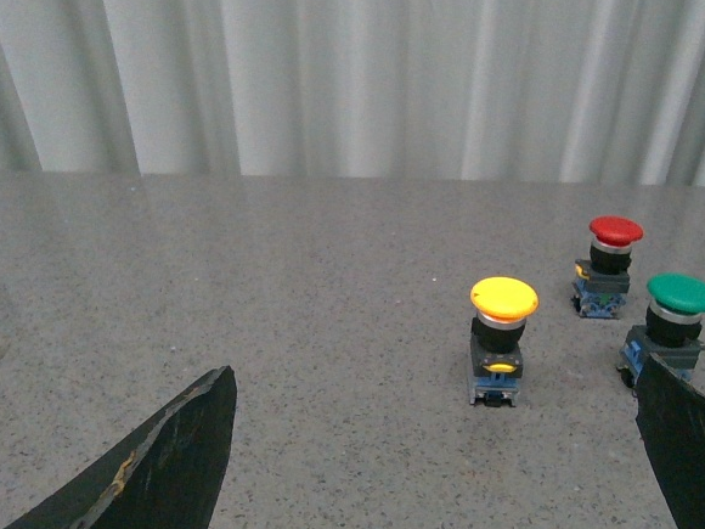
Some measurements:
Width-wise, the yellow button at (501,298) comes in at 38 millimetres.
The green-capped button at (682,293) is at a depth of 283 millimetres.
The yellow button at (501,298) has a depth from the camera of 274 millimetres.
